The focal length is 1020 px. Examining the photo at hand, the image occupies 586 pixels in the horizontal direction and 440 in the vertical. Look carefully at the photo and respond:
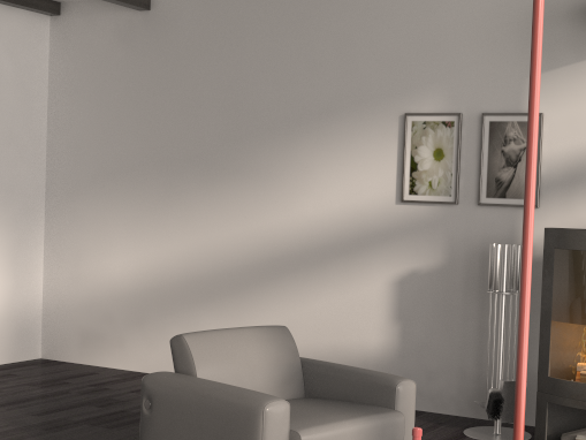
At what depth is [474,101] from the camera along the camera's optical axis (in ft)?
20.9

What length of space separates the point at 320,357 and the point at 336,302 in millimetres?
402

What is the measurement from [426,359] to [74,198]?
3174 mm

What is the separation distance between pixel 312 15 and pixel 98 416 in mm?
2969

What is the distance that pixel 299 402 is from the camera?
4.70 metres

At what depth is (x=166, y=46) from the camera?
7.64 m

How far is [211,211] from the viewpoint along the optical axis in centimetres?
743

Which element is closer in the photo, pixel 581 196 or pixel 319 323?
pixel 581 196

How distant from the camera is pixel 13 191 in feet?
26.2

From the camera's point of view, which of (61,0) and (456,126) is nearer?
(456,126)

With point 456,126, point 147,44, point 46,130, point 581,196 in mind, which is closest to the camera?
point 581,196

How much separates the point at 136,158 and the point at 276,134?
4.08 feet

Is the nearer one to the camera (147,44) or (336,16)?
(336,16)

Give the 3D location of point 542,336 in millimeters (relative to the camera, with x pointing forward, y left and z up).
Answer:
(5494, -1371, -643)

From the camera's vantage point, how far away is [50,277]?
8243 millimetres

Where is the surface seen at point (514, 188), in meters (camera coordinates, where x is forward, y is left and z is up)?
(6.20, -1.36, 0.20)

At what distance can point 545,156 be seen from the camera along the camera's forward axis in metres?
6.11

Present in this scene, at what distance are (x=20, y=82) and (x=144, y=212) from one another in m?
1.40

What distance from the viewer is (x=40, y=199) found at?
324 inches

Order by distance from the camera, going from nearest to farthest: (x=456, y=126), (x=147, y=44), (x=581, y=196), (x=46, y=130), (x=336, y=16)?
(x=581, y=196) < (x=456, y=126) < (x=336, y=16) < (x=147, y=44) < (x=46, y=130)

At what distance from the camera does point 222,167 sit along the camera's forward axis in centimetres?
738

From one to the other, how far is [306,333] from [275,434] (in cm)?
295

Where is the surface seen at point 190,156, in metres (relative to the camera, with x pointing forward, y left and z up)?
(7.52, 0.73, 0.46)
